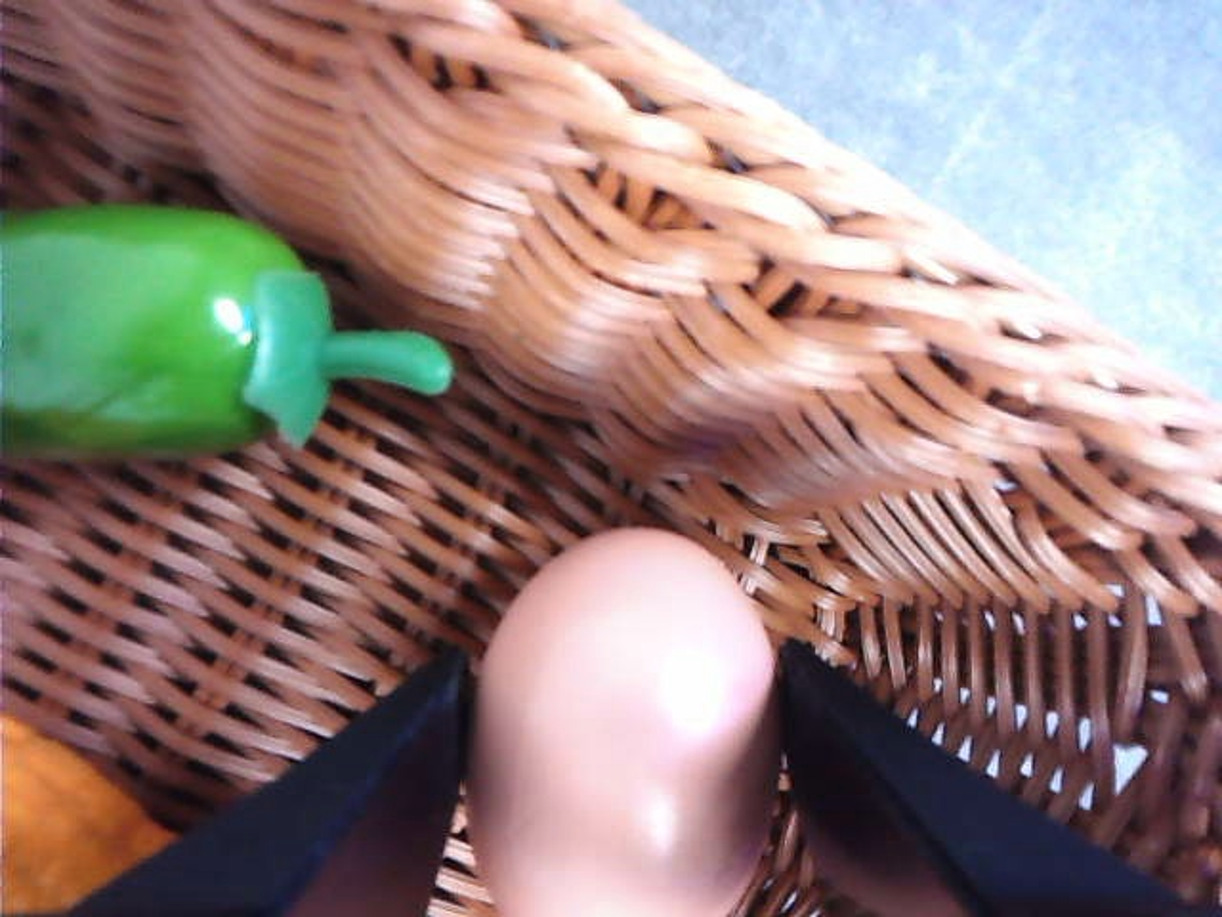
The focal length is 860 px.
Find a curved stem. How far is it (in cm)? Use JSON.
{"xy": [390, 358], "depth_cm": 10.3}
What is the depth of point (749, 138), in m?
0.086
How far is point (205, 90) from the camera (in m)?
0.107
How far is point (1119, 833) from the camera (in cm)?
11.1
